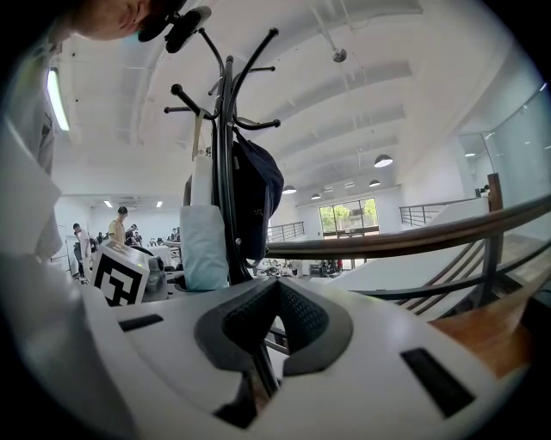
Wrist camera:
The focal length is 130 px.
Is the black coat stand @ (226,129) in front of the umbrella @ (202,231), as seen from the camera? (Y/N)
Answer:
N
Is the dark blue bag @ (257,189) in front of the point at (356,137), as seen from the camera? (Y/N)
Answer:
Y
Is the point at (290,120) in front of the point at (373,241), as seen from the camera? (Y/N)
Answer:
N
